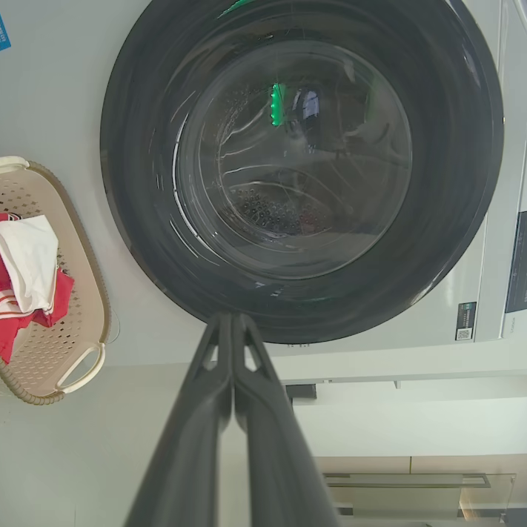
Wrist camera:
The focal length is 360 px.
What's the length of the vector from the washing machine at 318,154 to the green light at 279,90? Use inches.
4.0 inches
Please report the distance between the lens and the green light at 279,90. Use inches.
18.9 inches
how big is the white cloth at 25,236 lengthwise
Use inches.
4.9 inches
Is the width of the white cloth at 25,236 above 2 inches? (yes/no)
yes
